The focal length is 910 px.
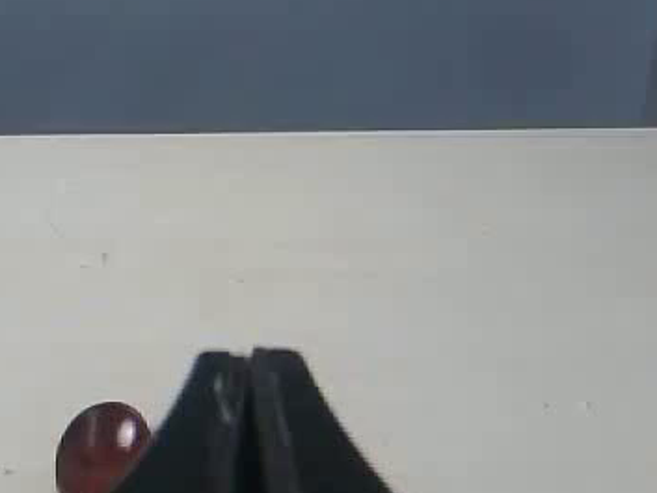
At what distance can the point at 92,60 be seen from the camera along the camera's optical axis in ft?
2.892

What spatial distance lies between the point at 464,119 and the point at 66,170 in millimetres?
501

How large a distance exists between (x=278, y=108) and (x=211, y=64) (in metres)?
0.086

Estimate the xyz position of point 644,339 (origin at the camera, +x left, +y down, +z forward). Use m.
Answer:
(-0.160, 0.046, 0.489)

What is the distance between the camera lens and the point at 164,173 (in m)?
0.623

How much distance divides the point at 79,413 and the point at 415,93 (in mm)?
651

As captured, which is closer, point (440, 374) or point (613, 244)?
point (440, 374)

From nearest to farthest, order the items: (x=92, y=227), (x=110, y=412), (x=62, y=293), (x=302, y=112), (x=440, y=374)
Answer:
(x=110, y=412)
(x=440, y=374)
(x=62, y=293)
(x=92, y=227)
(x=302, y=112)

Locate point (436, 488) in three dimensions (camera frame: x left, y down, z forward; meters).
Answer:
(-0.043, 0.098, 0.392)

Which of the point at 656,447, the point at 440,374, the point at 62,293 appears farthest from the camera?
the point at 62,293

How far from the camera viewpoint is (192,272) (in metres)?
0.521

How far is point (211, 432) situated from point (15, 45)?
0.847 m

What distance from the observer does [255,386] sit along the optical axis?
0.105 m

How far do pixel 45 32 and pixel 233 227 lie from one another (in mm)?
413

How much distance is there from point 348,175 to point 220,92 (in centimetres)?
33.4

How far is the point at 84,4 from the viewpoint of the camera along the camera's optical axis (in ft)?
2.793

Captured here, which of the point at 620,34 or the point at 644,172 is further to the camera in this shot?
the point at 620,34

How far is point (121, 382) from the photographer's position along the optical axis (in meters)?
0.437

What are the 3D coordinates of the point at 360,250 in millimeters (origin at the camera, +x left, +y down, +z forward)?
(-19, 2, 549)

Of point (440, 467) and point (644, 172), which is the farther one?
point (644, 172)

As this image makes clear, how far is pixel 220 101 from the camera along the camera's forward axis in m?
0.928

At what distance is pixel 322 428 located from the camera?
0.097 m

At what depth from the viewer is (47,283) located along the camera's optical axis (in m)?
0.504
